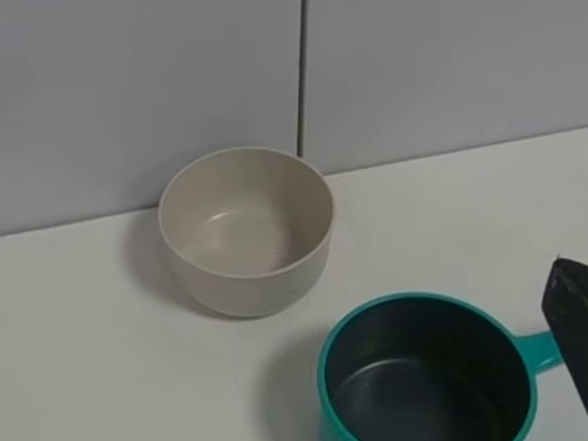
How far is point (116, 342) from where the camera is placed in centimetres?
51.7

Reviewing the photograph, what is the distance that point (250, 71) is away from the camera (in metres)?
0.54

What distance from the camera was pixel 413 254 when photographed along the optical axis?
0.57m

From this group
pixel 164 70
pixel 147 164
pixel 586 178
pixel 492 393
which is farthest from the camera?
pixel 586 178

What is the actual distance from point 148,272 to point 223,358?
8.9 cm

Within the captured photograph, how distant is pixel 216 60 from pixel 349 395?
0.23m

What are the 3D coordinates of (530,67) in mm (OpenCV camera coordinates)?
(162, -105, 601)

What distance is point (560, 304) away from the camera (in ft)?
0.41

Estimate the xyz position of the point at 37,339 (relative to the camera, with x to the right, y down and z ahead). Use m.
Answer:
(-0.172, 0.080, 0.517)

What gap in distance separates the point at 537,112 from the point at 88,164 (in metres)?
0.33

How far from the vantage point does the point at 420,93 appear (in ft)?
1.94

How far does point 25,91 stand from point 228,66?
0.430ft

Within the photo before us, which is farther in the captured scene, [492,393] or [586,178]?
[586,178]

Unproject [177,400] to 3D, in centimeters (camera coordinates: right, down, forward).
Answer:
(-7.3, 11.2, 48.8)

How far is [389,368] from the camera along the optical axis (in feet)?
1.65

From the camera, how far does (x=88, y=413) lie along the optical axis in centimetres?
48.1

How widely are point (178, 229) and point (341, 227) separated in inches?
4.60

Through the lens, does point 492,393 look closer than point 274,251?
Yes

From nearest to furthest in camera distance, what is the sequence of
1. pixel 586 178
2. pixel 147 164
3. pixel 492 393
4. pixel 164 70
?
pixel 492 393 → pixel 164 70 → pixel 147 164 → pixel 586 178

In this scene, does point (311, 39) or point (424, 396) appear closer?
point (424, 396)

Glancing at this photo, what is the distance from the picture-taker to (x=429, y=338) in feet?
1.61

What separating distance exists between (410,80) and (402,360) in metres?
0.20

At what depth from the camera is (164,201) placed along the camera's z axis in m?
0.54
